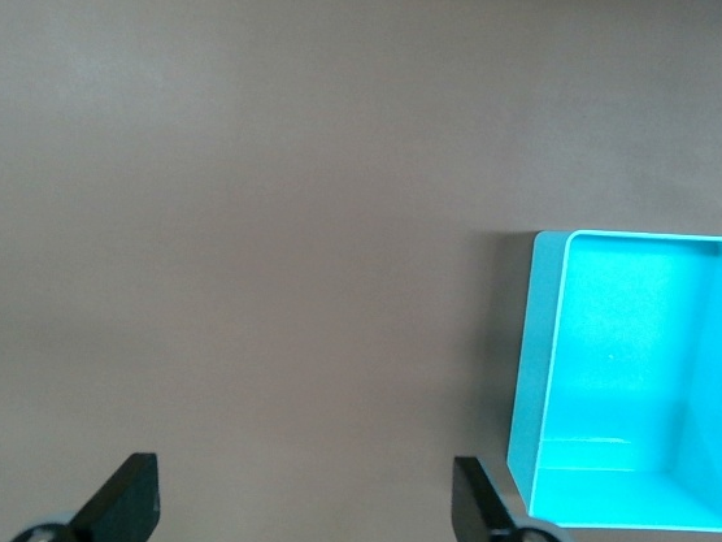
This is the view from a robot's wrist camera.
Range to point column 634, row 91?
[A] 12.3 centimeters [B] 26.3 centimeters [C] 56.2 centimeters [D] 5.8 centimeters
[C]
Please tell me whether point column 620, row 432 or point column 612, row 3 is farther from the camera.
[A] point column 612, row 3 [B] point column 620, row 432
[B]
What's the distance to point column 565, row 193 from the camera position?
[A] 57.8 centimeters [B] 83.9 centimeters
[A]
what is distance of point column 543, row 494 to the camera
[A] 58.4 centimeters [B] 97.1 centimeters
[A]
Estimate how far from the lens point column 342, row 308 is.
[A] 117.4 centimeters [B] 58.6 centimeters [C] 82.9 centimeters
[B]
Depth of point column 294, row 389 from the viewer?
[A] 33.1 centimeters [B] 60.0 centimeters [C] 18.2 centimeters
[B]
